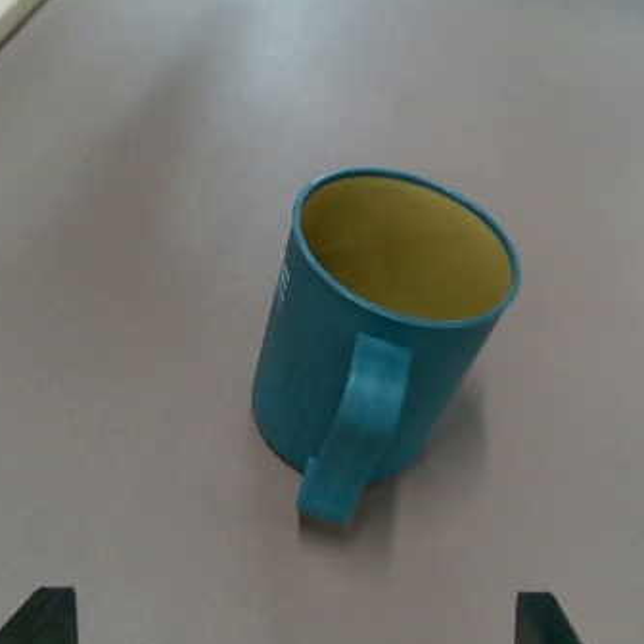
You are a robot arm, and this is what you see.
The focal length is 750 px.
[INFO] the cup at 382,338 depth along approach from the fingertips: 6.5 cm
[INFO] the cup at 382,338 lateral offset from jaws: right: 2.1 cm
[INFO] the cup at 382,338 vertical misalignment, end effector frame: up: 5.3 cm
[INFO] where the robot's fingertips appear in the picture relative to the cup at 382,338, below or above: below
